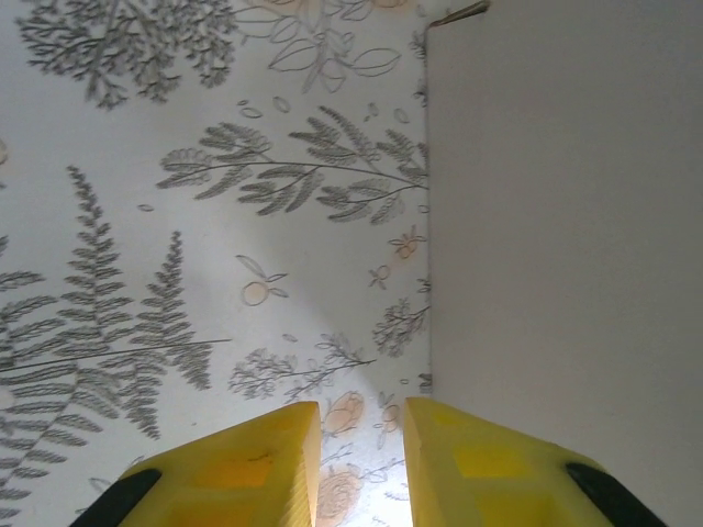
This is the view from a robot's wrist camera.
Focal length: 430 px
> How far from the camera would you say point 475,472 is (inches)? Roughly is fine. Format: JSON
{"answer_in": 3}
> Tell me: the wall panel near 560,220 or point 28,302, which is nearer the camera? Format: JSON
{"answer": "point 28,302"}
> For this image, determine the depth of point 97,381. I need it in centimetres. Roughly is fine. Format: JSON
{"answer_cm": 11}
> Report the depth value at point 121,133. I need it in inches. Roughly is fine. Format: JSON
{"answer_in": 4}
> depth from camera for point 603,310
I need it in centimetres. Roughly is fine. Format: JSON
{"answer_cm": 12}
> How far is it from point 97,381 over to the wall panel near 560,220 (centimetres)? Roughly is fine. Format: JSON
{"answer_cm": 14}
